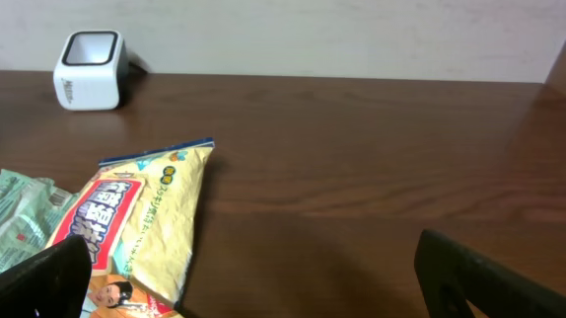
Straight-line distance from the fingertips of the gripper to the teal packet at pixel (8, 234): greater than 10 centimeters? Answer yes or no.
yes
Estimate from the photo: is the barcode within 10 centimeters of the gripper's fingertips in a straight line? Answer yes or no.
no
